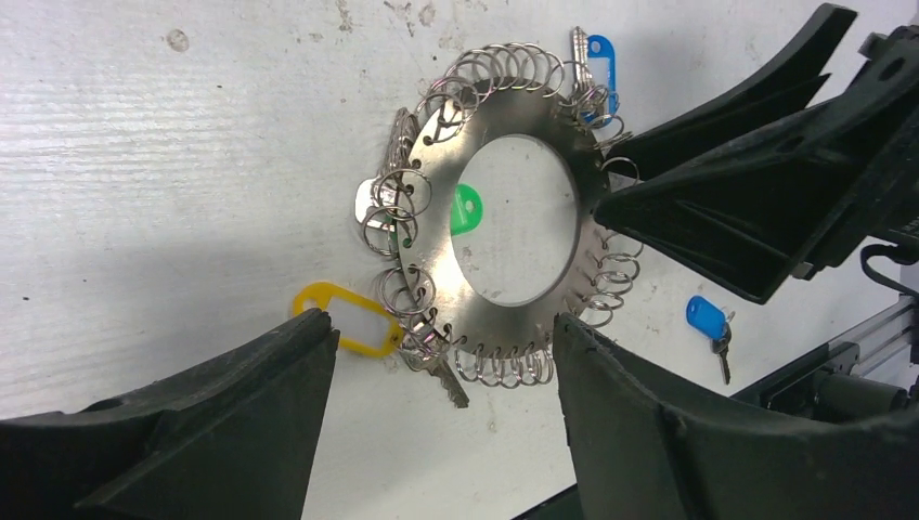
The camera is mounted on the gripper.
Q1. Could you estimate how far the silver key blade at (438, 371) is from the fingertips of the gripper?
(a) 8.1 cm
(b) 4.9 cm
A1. (a)

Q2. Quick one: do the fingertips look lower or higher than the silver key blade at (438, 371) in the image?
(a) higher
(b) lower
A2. (a)

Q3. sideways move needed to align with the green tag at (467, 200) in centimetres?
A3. Right by 0.9 cm.

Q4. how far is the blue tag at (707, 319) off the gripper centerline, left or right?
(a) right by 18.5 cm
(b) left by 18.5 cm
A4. (a)

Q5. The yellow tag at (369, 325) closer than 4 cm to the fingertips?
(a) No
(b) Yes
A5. (a)

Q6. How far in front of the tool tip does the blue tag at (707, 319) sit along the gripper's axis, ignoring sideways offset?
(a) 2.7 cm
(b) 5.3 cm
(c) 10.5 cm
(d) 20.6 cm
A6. (c)

